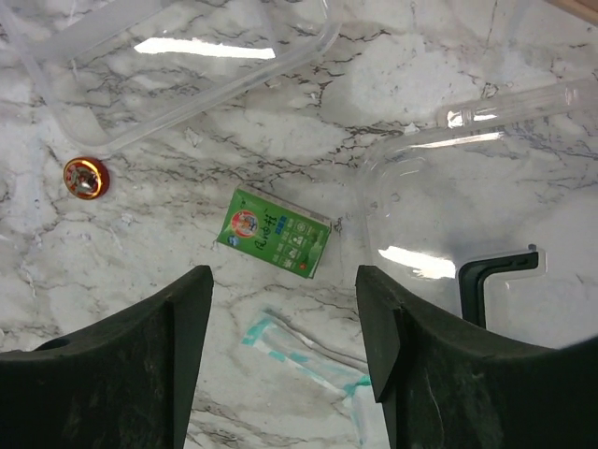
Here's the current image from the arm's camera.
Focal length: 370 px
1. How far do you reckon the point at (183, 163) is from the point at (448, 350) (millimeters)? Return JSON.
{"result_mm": 189}
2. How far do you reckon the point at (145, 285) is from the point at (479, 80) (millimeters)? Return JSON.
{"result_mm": 233}
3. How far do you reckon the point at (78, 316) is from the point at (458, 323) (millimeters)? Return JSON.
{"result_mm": 261}
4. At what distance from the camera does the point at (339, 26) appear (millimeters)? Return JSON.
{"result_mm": 186}
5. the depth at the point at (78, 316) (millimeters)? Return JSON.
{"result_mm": 256}
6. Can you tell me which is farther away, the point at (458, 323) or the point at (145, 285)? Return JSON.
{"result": "point at (145, 285)"}
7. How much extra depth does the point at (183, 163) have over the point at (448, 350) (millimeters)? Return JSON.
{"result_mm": 152}
